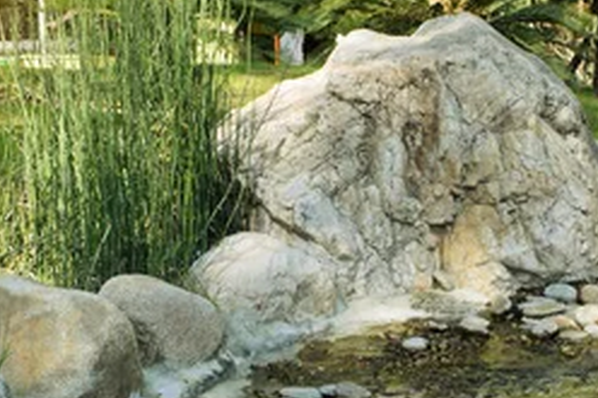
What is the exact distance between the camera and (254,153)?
21.3ft

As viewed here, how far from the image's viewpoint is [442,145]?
22.0 ft

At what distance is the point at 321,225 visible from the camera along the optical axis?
6.26 meters

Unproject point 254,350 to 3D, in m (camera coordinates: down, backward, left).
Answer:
(0.65, -5.37, 0.19)

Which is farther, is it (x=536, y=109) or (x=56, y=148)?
(x=536, y=109)

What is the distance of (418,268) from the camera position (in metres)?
6.53

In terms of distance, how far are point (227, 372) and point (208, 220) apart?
104 centimetres

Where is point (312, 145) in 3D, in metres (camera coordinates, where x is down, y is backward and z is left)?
(-0.27, -6.45, -0.07)

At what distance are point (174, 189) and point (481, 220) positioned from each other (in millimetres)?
1857

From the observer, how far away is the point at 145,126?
5.37 meters

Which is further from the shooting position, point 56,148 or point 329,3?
point 329,3

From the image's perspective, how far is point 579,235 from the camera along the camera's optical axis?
6775 millimetres

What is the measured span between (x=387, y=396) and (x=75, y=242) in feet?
4.72

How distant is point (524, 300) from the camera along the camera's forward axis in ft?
20.6

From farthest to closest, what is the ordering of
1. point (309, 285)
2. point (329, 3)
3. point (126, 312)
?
1. point (329, 3)
2. point (309, 285)
3. point (126, 312)

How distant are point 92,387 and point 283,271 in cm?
150

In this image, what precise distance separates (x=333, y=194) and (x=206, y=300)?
1.27m

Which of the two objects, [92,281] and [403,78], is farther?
[403,78]

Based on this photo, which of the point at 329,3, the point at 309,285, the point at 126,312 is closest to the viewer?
the point at 126,312

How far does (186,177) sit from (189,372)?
100 centimetres

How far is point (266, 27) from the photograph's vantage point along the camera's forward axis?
11.6 m

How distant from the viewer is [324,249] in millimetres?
6223

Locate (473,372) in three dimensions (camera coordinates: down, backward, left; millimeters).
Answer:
(706, -5082, -711)
